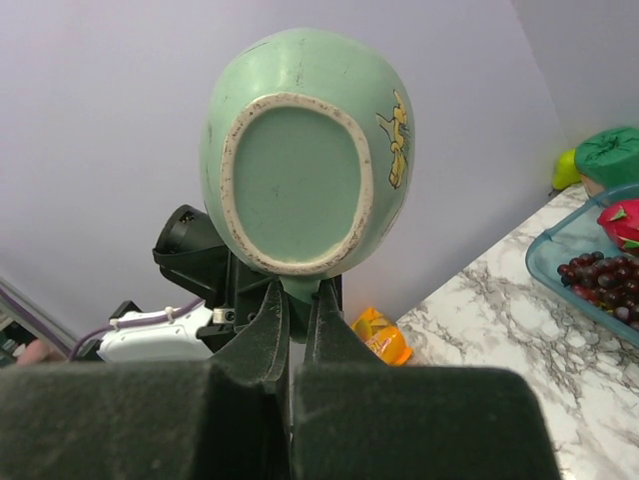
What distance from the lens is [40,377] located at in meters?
0.034

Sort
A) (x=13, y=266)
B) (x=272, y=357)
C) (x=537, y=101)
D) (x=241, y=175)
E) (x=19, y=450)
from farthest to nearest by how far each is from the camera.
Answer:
(x=537, y=101)
(x=13, y=266)
(x=241, y=175)
(x=272, y=357)
(x=19, y=450)

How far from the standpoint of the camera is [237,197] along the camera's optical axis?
10.4cm

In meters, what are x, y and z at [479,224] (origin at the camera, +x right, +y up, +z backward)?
(0.350, 0.039, -0.869)

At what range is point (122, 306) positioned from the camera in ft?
1.648

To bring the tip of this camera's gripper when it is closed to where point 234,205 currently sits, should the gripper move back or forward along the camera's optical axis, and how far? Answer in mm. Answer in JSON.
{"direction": "back", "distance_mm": 45}

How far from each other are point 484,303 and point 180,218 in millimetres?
617

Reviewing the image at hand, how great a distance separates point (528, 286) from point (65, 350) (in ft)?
2.830

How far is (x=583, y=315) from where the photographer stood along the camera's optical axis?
604 mm

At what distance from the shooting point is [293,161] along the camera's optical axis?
0.101 metres

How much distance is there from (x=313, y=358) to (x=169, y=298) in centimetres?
73.7

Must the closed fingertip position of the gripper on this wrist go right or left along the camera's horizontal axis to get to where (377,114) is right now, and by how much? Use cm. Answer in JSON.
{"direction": "right", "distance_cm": 2.1}

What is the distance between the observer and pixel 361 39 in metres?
0.687

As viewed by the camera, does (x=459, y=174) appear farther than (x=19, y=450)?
Yes

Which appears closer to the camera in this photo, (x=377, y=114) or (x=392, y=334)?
(x=377, y=114)

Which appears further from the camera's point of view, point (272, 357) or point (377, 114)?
point (377, 114)

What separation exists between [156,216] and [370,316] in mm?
460

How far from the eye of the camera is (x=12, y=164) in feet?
2.032

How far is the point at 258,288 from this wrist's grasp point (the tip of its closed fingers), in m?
0.090

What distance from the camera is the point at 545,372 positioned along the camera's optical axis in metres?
0.573

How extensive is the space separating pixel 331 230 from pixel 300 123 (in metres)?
0.029

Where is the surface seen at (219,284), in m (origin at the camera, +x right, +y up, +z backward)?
(-0.085, -0.035, -0.322)

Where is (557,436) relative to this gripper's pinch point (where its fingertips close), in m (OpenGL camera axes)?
(0.311, -0.232, -0.353)

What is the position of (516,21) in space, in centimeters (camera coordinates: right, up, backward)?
(37.4, 42.4, -74.5)

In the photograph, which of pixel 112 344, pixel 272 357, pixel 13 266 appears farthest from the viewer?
pixel 13 266

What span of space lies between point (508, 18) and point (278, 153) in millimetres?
840

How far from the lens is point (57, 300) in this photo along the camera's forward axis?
70.3 centimetres
